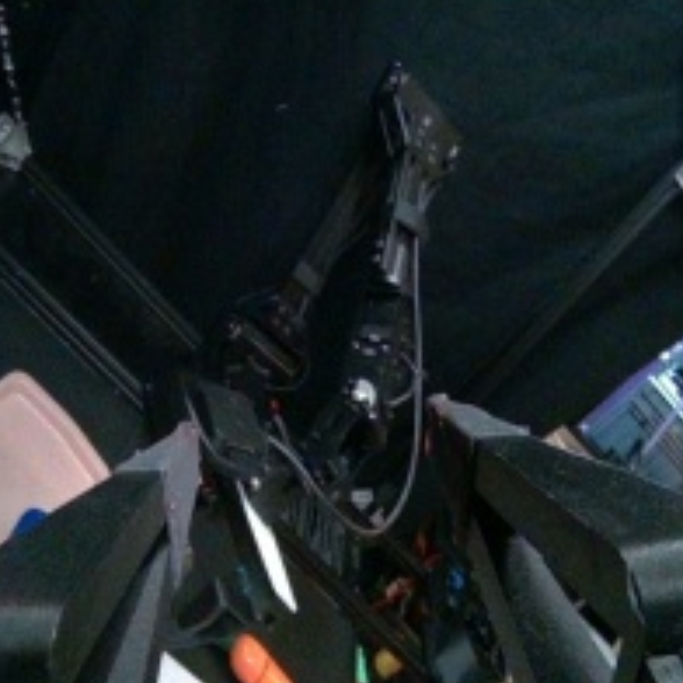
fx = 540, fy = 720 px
- I want to know how far the spot at pixel (677, 8) is from the camera. Report lengths in millimetres.
- around 708 millimeters
- Has the spot at pixel (179, 193) got more than 1300 millimeters of space between it and the camera? (Y/N)
- N
- Give me the depth of the spot at pixel (148, 350). Report lengths in millimetres.
- around 800 millimeters
- need distance the spot at pixel (486, 259) to the spot at pixel (444, 263)
Report lengths in millimetres.
- around 61 millimeters
